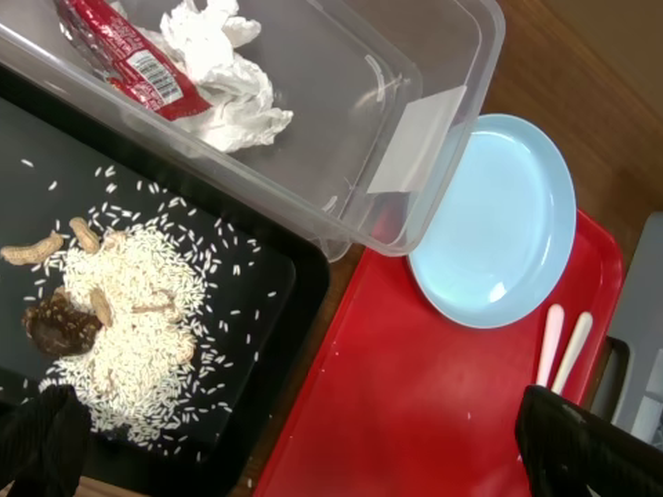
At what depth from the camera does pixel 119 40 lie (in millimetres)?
241

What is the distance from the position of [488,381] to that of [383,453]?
0.12 meters

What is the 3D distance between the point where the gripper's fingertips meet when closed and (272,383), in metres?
0.24

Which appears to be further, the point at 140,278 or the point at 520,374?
the point at 520,374

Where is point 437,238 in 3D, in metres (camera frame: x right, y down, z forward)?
(0.092, -0.009, 0.402)

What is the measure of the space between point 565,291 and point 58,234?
463 millimetres

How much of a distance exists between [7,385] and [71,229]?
10.3cm

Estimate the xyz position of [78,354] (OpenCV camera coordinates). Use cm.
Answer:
(-15.5, 6.4, 26.2)

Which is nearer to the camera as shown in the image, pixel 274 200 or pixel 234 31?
pixel 274 200

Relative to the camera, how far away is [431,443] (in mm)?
404

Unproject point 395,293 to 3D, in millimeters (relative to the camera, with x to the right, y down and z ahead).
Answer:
(54, 38, 385)

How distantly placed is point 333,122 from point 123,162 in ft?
0.53

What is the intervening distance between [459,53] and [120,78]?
0.733 feet

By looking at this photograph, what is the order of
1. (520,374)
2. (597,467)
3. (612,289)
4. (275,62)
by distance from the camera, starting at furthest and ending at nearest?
(612,289) → (520,374) → (275,62) → (597,467)

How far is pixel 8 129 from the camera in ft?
0.85

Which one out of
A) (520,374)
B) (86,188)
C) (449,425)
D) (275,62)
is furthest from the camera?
(520,374)

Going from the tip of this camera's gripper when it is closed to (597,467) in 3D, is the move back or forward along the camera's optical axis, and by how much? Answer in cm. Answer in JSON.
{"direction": "back", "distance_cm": 2.3}

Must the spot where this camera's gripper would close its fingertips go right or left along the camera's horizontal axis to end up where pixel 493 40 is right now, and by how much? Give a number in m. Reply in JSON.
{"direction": "right", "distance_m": 0.111}

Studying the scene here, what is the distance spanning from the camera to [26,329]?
263 millimetres

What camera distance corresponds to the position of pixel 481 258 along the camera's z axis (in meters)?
0.42

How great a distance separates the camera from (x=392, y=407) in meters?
0.39

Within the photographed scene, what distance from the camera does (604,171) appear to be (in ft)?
1.66

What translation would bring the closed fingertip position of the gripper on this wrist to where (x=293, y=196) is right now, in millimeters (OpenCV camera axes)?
(-14, -62, 144)

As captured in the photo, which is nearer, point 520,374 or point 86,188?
point 86,188

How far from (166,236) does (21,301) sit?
9.6cm

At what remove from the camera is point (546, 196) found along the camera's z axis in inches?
17.65

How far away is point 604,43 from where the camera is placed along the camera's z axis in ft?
1.65
